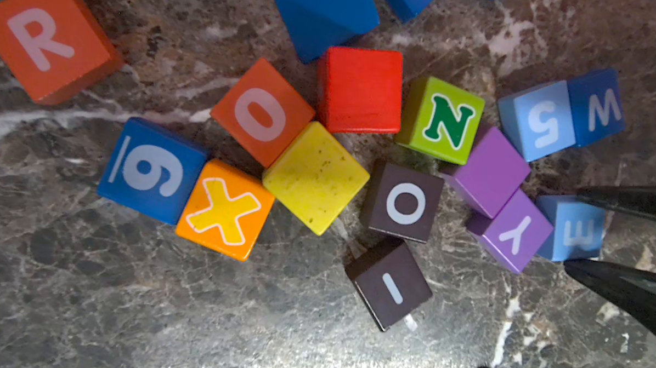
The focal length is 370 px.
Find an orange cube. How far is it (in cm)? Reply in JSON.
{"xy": [260, 111], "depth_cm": 14.4}
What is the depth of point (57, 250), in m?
0.147
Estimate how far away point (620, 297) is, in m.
0.164
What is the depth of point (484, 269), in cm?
19.6
